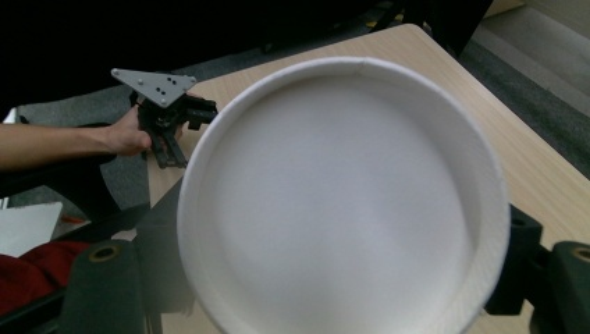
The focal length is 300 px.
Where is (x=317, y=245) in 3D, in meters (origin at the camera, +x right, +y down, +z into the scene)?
(0.006, 0.020, 0.075)

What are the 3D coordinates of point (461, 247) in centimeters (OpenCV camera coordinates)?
(4.1, 2.0, 7.3)

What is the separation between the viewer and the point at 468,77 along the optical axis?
0.55m

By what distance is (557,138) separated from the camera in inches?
50.09

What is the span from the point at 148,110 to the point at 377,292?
0.39 m

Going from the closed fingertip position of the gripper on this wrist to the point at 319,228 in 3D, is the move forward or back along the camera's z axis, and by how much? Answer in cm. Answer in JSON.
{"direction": "back", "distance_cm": 3.8}

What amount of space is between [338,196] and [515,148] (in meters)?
0.51

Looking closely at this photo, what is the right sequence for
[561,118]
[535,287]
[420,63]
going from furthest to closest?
[561,118] → [420,63] → [535,287]

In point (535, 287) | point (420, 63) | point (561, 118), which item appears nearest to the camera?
point (535, 287)

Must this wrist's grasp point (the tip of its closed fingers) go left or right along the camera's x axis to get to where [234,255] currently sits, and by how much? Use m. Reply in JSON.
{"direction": "left", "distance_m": 0.023}

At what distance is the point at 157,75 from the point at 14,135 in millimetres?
272

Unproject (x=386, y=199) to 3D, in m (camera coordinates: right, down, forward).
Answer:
(0.023, 0.008, 0.075)

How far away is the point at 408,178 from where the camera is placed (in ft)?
0.24

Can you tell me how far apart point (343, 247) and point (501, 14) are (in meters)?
2.26

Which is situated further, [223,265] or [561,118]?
[561,118]

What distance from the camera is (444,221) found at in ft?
0.24

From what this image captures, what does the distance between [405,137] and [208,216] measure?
0.169ft

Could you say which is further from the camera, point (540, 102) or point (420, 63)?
point (540, 102)

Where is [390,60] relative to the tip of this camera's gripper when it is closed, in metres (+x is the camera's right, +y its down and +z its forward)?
(0.179, -0.214, 0.477)

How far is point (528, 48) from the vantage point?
5.205ft

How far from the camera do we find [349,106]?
0.07 metres

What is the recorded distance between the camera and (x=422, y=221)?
0.07m

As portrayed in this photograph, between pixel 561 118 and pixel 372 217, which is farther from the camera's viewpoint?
pixel 561 118

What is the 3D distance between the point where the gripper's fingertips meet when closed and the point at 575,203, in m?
0.47

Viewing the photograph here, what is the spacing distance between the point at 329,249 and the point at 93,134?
0.49 m

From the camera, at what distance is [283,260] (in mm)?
74

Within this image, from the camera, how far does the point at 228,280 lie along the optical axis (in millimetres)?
72
